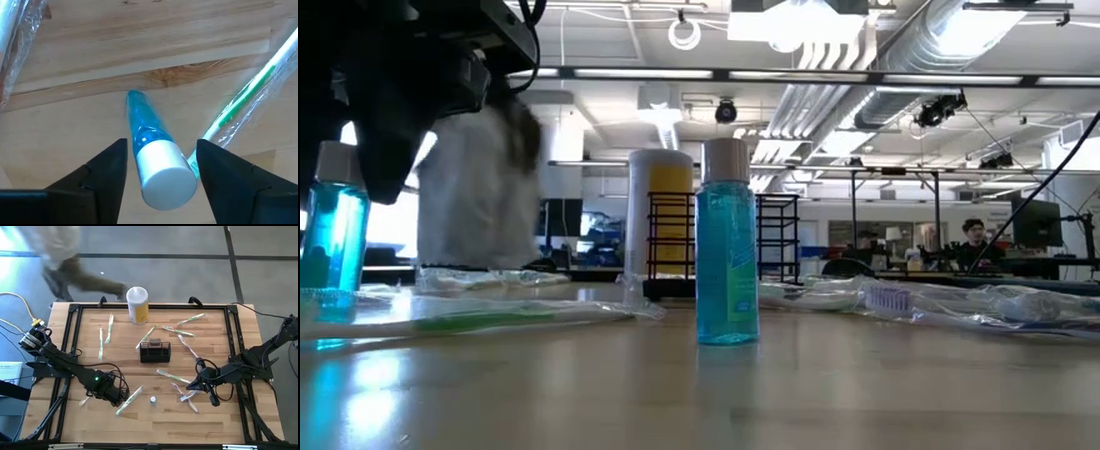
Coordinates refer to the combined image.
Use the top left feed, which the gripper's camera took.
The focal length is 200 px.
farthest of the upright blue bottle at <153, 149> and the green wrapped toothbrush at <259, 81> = The green wrapped toothbrush
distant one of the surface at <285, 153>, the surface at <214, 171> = The surface at <285, 153>
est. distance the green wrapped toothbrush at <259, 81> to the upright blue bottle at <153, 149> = 4.6 in
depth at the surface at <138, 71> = 5.9 in
